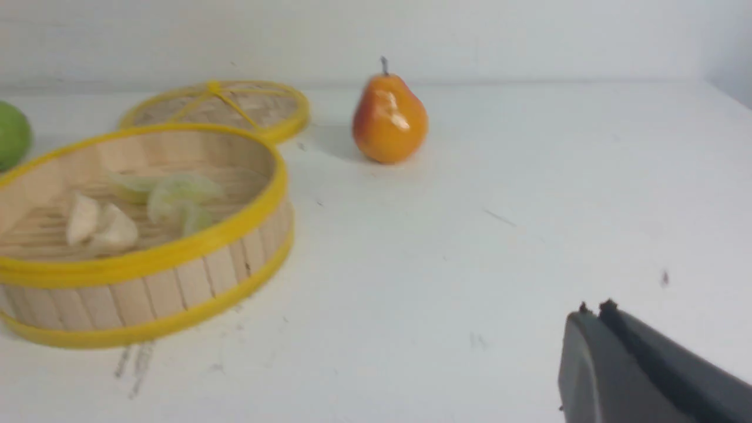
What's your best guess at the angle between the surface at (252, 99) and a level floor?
approximately 11°
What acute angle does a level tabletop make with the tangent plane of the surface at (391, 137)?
approximately 87°
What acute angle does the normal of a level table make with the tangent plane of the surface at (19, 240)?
approximately 86°
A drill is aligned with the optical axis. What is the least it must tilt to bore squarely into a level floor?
approximately 58°
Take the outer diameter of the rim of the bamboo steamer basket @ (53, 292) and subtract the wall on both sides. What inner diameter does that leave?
approximately 21.2 cm
